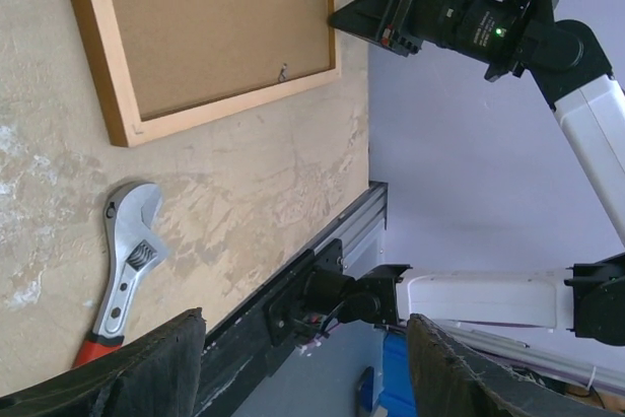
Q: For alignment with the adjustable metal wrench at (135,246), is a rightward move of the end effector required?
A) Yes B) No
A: B
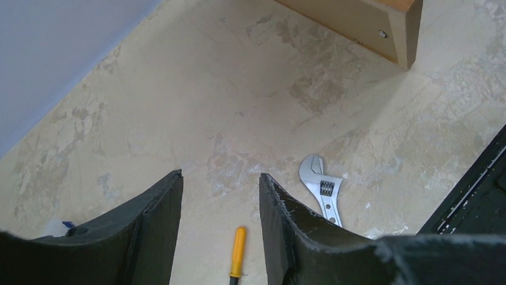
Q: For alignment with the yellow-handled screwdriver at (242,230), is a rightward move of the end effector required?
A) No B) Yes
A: B
